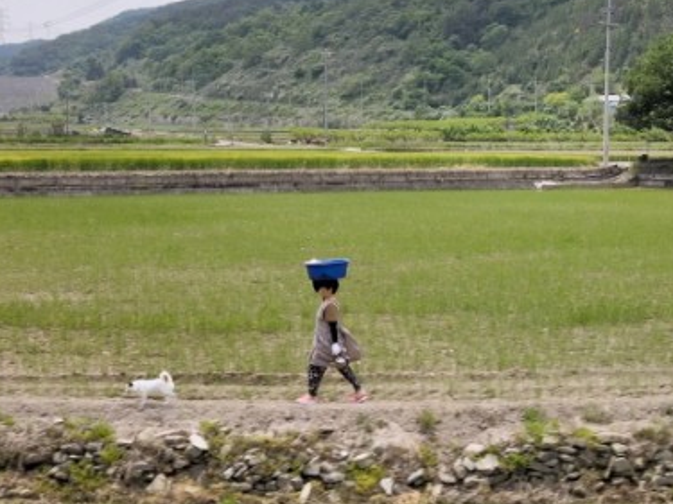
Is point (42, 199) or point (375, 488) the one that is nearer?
point (375, 488)

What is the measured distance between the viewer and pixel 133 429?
10.0 metres

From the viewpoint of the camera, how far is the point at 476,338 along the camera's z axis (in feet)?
46.9

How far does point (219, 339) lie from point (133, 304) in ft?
11.2

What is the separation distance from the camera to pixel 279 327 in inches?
602

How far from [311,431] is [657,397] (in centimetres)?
404

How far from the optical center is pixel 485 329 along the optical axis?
14920mm

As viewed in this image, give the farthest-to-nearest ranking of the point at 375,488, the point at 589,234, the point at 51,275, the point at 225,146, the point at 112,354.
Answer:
the point at 225,146 → the point at 589,234 → the point at 51,275 → the point at 112,354 → the point at 375,488

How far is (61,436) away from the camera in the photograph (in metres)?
10.00

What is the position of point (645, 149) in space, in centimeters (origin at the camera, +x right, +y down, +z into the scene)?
(2532, -839, 7668)

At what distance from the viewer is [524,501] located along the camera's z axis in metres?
9.07

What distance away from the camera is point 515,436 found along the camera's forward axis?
945 centimetres

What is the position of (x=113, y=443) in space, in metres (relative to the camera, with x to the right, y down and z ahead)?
(-2.19, 1.90, 9.83)

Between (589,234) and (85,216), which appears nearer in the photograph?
(589,234)

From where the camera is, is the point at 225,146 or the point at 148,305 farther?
the point at 225,146

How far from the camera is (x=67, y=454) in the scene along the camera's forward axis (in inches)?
389

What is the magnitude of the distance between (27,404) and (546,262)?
1371cm

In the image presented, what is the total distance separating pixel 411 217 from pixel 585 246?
1006 cm

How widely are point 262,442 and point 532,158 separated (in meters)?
51.1

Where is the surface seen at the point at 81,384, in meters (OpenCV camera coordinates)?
(-3.13, 1.64, 12.28)

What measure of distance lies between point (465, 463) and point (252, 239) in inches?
728

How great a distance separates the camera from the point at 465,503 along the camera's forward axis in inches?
358

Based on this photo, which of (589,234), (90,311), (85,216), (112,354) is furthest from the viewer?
(85,216)
